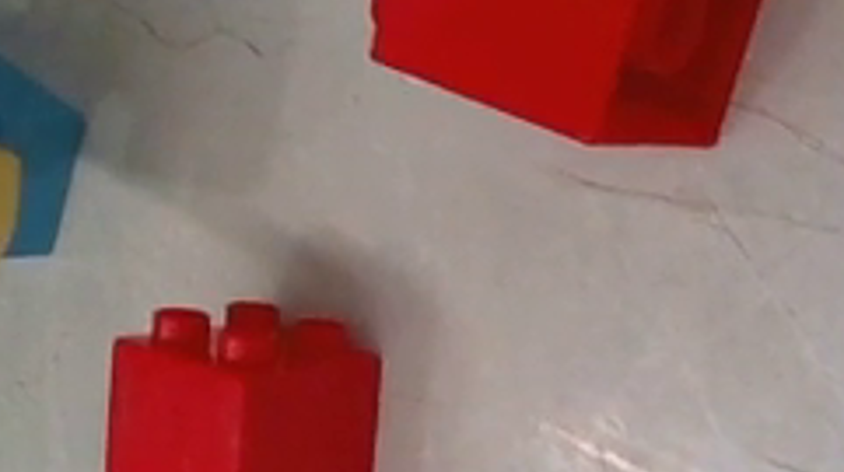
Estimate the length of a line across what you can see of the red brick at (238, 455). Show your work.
Actual span: about 4.4 cm
Endpoints: (108, 447), (373, 465)
Apparent span = sqrt((373 - 108)^2 + (465 - 447)^2) = 266 px
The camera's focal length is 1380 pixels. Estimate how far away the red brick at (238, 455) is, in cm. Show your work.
Distance = focal length * actual span / apparent span = 1380 * 4.4 / 266 = 22.8 cm
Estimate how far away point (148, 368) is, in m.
0.221
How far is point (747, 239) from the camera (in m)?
0.189
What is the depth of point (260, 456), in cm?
21.4
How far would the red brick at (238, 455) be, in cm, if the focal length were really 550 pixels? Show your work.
Distance = focal length * actual span / apparent span = 550 * 4.4 / 266 = 9.1 cm
